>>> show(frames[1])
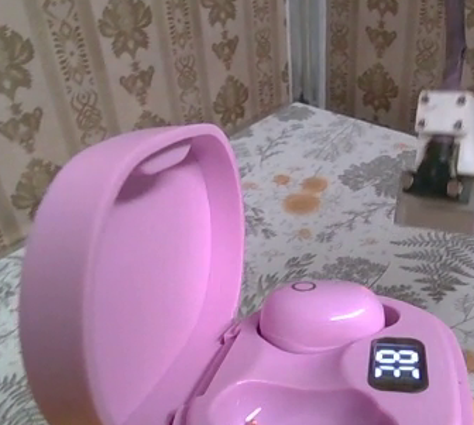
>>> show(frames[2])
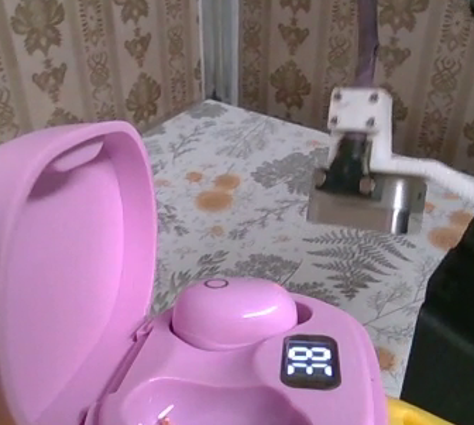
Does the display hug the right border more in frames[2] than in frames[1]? no
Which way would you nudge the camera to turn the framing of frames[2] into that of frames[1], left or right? left
